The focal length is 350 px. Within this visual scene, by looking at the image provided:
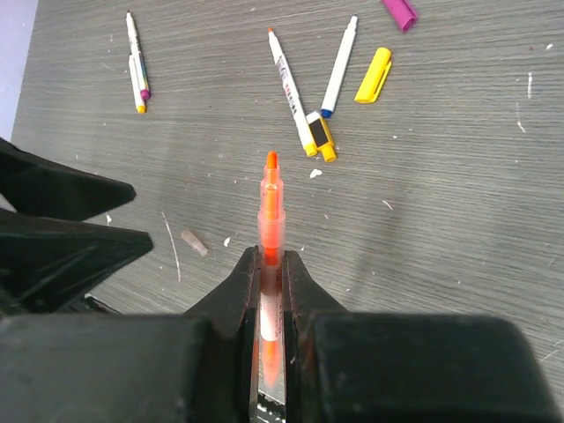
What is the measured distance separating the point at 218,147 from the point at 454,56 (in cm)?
21.4

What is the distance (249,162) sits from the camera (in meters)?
0.322

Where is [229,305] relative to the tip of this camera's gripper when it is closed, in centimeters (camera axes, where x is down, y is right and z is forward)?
(0.4, -1.0, -6.4)

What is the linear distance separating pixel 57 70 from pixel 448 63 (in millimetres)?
554

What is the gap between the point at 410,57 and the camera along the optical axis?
255mm

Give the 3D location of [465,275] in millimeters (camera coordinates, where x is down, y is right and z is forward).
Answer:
(39, 122, 223)

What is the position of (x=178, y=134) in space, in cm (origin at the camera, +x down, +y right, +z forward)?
(-8.8, -10.7, 37.4)

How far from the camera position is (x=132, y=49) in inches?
16.50

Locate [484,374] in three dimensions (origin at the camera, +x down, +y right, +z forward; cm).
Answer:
(1.4, 1.8, 3.1)

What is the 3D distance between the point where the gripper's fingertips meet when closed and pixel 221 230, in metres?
0.189

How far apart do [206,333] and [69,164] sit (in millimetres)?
537

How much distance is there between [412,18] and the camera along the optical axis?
0.811 feet

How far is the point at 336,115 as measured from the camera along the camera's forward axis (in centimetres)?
28.1

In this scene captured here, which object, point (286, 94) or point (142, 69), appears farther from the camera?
point (142, 69)

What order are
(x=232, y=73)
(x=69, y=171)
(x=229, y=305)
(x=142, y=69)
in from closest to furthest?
(x=229, y=305)
(x=69, y=171)
(x=232, y=73)
(x=142, y=69)

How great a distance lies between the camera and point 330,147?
0.893ft

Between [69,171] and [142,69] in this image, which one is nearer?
[69,171]

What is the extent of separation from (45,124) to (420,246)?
1.867 feet

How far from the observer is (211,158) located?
34.7 centimetres

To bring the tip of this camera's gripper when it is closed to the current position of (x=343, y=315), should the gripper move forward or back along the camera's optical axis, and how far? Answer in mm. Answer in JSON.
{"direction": "back", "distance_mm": 115}

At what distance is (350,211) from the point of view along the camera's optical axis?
0.268m

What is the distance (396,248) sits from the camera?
0.812 ft

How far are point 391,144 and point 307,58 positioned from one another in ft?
0.365

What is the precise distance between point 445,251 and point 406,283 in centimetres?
3.4

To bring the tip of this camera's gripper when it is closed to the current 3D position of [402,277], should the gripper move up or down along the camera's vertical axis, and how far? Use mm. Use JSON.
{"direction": "down", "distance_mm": 26}

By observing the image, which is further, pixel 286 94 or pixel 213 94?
pixel 213 94

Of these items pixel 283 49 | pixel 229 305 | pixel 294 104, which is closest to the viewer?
pixel 229 305
